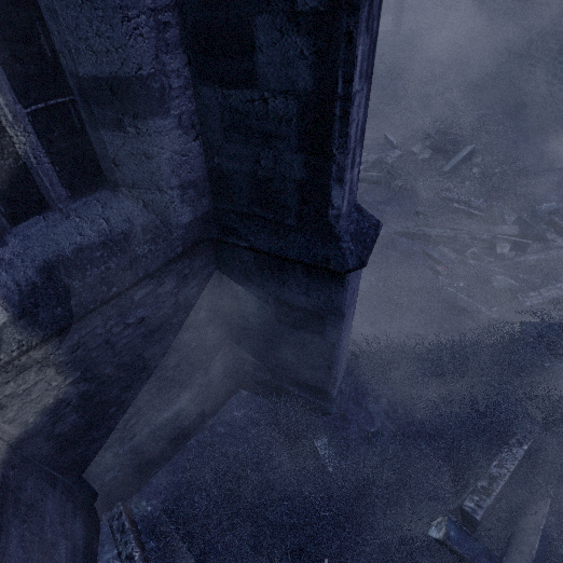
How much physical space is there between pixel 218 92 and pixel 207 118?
0.72 feet

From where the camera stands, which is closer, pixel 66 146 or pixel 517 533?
pixel 66 146

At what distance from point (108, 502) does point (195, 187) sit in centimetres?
328

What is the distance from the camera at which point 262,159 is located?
244 cm

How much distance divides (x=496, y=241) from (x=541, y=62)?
8.36 m

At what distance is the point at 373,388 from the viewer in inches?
178

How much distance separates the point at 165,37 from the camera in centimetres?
197

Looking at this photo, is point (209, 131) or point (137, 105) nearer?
point (137, 105)

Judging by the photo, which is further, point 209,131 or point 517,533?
point 517,533

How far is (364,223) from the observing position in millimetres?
2864

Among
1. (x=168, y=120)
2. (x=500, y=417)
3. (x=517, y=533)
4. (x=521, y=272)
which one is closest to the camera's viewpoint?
(x=168, y=120)

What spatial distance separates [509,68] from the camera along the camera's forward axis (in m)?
11.7

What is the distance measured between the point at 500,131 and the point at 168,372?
37.5ft

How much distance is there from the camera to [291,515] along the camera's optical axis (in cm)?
333

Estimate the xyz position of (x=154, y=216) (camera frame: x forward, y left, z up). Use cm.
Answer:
(271, 104, 54)

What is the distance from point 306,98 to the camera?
205 cm

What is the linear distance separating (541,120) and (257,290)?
38.3 feet

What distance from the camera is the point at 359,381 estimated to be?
459 centimetres

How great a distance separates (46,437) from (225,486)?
1.66m

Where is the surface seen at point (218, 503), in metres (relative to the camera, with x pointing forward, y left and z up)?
(3.32, 0.60, -2.04)

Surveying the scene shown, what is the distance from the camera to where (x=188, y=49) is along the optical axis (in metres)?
2.11

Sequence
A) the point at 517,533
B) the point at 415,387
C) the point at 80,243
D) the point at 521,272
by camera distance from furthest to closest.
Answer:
the point at 521,272, the point at 415,387, the point at 517,533, the point at 80,243

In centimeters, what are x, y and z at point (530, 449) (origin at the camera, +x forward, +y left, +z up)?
(392, -256, -172)
